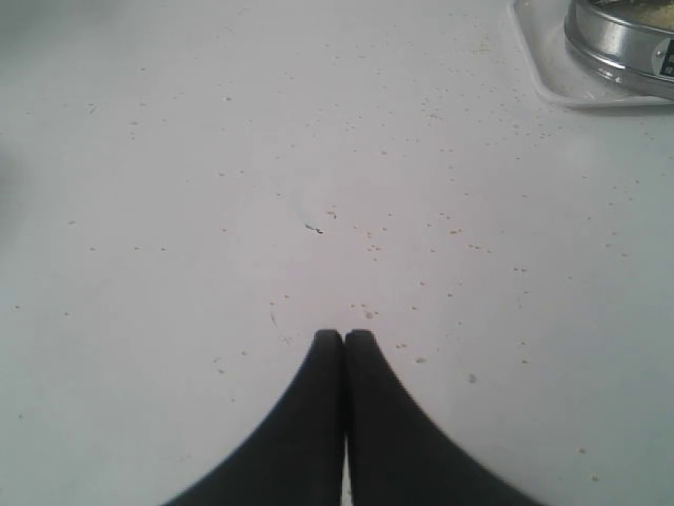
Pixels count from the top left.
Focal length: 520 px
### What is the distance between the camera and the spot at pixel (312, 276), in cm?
29.6

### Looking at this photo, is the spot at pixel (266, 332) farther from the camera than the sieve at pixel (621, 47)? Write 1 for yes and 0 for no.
0

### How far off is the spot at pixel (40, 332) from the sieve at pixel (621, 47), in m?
0.415

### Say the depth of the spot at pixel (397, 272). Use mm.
293

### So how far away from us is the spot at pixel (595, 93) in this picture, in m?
0.396

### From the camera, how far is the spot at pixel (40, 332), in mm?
284

